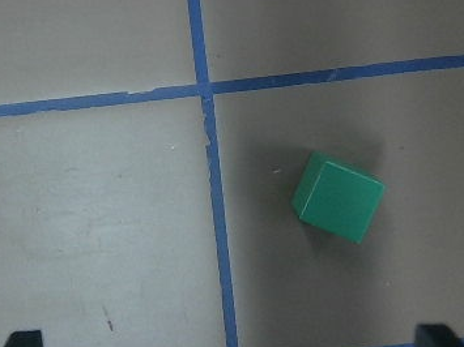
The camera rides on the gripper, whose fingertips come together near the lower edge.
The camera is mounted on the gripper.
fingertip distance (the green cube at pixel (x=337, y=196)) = 0.308 m
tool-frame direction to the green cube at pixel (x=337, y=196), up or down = down
